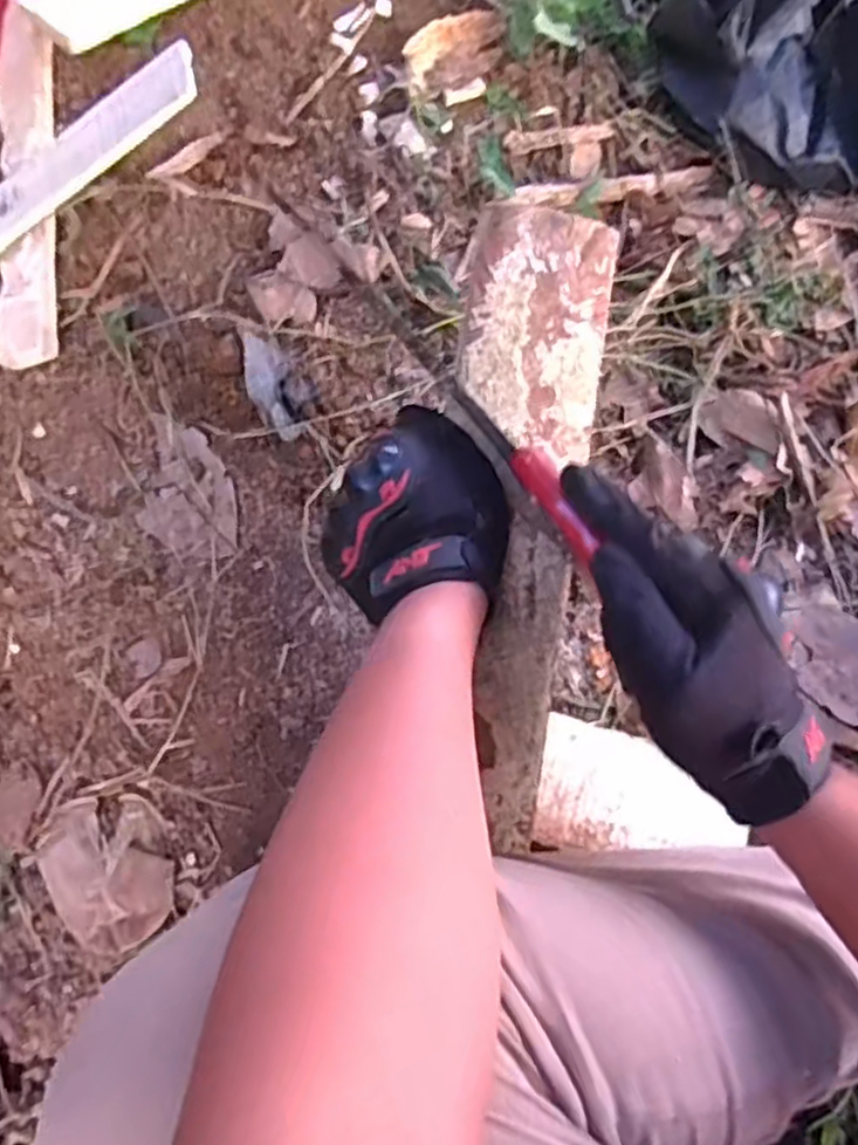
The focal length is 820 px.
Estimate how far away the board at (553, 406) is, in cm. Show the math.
Endpoints: (586, 219), (495, 849)
True size ≈ 37.5 cm
Size in the image = √((586 - 495)² + (849 - 219)²) = 637 px
Depth = focal length × true size / size in the image = 820 × 37.5 / 637 = 48.3 cm
